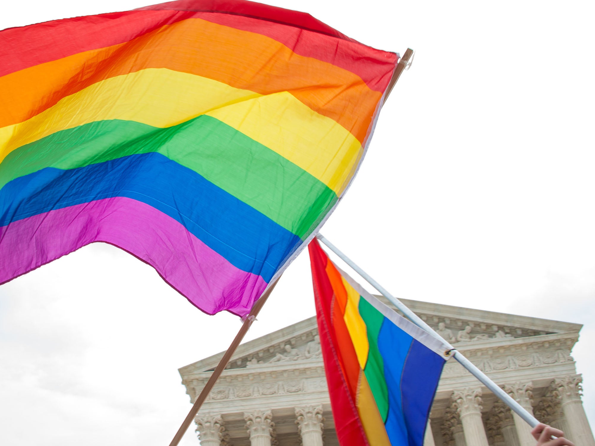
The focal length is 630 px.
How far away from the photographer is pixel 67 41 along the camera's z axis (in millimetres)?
5841

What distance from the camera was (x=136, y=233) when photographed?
5370 millimetres

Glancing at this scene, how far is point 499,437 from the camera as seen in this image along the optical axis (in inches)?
1238

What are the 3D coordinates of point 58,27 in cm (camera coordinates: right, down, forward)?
(-223, -183, 585)

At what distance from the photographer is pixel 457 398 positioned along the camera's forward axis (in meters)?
27.9

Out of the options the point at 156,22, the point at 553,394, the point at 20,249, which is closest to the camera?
the point at 20,249

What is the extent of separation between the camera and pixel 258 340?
29.4 metres

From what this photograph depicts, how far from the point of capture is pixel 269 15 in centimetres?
634

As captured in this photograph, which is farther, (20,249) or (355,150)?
(355,150)

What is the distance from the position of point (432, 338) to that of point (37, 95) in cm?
409

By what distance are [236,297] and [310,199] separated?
3.90ft

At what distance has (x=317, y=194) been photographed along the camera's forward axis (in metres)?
5.81

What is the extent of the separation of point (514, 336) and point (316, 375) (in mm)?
9303

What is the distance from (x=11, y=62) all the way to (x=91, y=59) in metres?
0.72

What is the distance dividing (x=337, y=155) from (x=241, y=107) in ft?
3.42

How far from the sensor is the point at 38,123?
18.8 ft

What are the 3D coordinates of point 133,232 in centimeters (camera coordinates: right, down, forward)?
(-140, 8, 537)

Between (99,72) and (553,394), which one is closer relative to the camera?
(99,72)

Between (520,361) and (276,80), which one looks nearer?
(276,80)

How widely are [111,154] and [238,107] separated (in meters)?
1.30

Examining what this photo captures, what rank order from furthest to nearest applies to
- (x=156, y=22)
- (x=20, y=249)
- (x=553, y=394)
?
1. (x=553, y=394)
2. (x=156, y=22)
3. (x=20, y=249)

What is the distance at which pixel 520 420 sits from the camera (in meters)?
26.9

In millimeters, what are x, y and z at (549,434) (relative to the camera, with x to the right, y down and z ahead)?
(1233, 1038, 3143)
